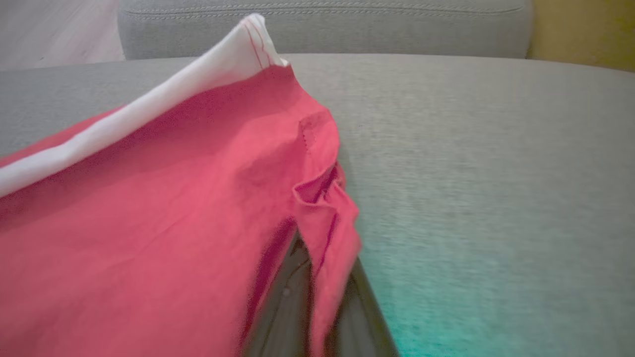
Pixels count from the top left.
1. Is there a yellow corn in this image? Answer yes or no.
No.
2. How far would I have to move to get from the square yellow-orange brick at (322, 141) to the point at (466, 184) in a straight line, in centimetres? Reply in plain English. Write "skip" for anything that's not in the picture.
skip
